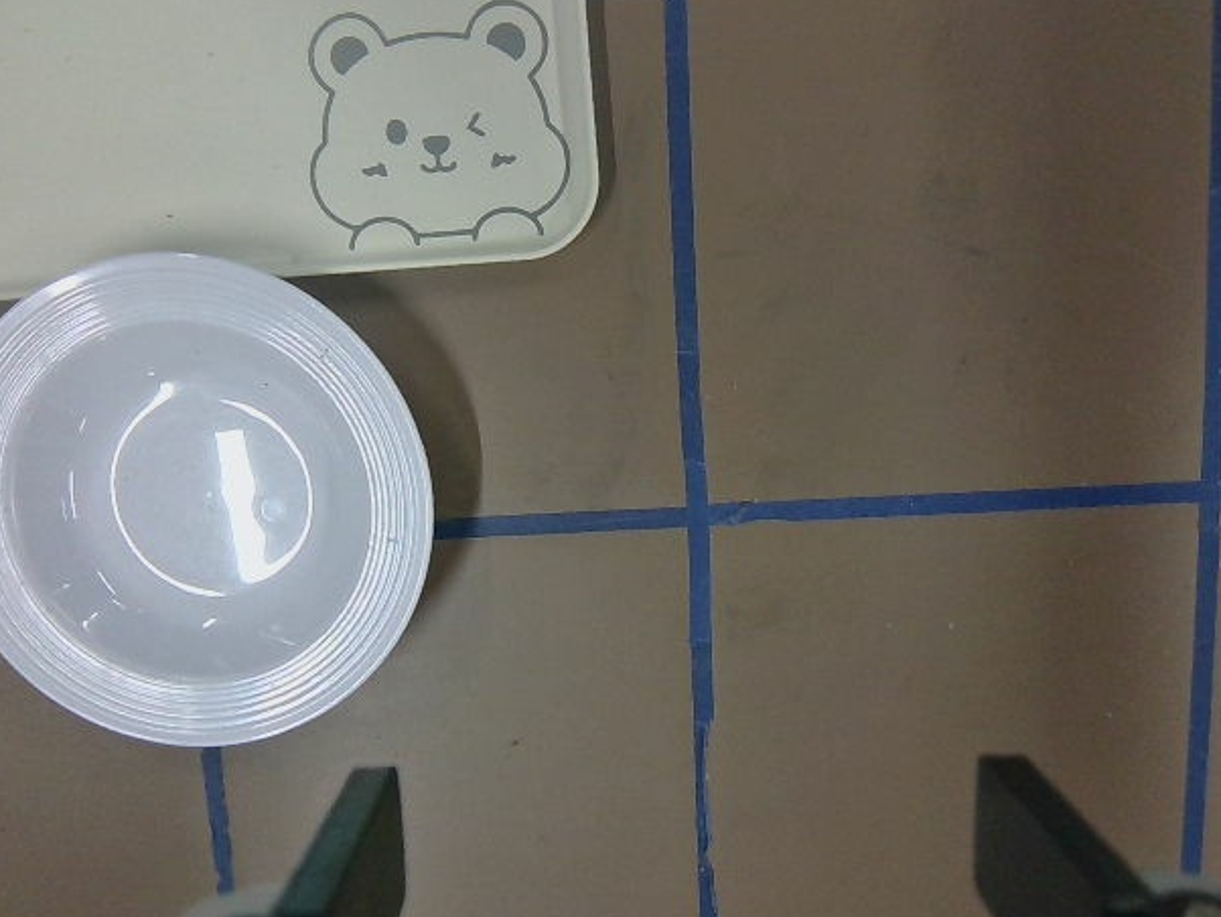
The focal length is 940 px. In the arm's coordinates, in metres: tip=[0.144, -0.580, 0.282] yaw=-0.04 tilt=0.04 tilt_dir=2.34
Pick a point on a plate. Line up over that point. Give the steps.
Plate: pixel (1, 483)
Where the gripper would land: (657, 514)
Offset right in the image ≈ -0.293 m
Offset up in the image ≈ 0.024 m
Image right, in the arm's axes = (cos(yaw), sin(yaw)) = (cos(-0.04), sin(-0.04)) = (0.999, -0.040)
Image up, in the arm's axes = (-sin(yaw), cos(yaw)) = (0.040, 0.999)
Move = offset right · image right + offset up · image up = -0.293 · (0.999, -0.040) + 0.024 · (0.040, 0.999) = (-0.292, 0.036) m
Target = tip + move = (0.144, -0.580) + (-0.292, 0.036) = (-0.148, -0.544) m
Length of the move = √((-0.292)² + 0.036²) = 0.294 m
Lined up before moving (within 0.02 m)? 0.294 ≥ 0.02, so no
